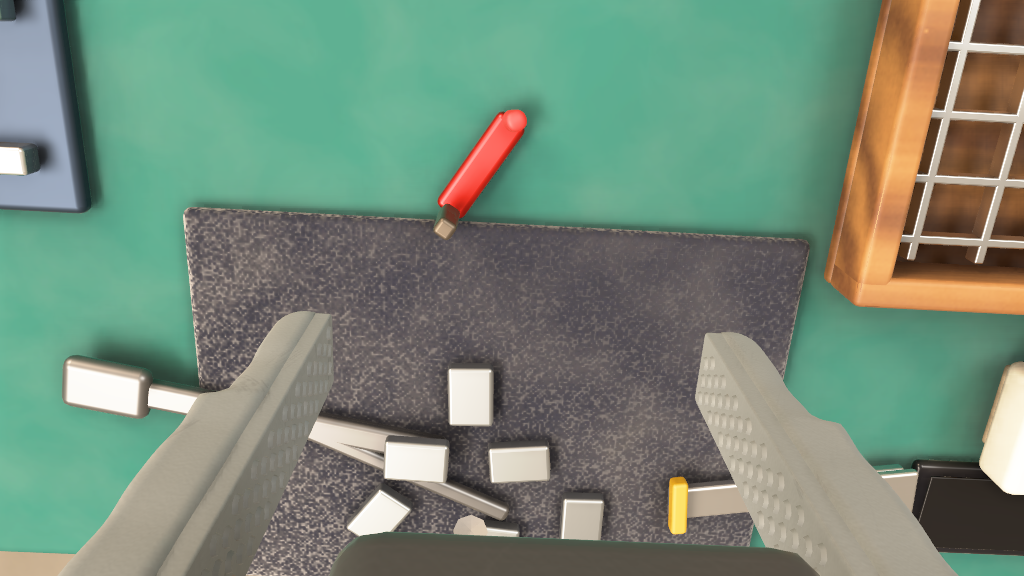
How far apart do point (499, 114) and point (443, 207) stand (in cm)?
4.6

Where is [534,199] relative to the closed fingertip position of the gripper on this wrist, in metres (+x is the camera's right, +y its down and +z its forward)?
(0.009, -0.055, 0.171)

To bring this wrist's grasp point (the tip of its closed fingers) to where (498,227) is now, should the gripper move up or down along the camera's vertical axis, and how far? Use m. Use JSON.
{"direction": "up", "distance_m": 0.042}

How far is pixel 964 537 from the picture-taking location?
15.53 inches

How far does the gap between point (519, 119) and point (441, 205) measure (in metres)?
0.051

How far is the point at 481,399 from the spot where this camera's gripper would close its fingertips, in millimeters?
192

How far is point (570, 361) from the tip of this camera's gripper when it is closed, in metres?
0.193

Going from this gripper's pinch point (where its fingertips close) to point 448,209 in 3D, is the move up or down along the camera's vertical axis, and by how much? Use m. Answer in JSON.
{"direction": "up", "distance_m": 0.048}

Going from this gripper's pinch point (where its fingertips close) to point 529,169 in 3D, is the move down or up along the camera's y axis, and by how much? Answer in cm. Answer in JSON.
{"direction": "up", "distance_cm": 6.7}

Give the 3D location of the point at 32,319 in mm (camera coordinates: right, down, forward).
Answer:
(-225, 15, 357)

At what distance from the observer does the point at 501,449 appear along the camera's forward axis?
366 mm

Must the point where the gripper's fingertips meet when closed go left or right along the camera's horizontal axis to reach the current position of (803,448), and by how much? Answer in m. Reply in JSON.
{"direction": "right", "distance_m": 0.045}

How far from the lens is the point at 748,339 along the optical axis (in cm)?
16.2

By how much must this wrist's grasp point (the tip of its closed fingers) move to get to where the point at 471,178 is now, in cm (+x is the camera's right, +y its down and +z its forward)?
(-1.9, -6.2, 15.9)

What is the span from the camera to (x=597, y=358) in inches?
14.08

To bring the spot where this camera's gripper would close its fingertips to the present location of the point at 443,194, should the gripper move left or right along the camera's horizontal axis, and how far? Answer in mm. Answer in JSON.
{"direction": "left", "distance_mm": 31}

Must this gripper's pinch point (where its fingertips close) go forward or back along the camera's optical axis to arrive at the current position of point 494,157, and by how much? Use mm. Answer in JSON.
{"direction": "forward", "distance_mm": 156}

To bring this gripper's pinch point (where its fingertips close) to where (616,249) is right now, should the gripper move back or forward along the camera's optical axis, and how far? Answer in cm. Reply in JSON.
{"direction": "forward", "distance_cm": 17.1}

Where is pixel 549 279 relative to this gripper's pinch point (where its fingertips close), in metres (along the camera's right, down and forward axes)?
(0.016, -0.019, 0.176)
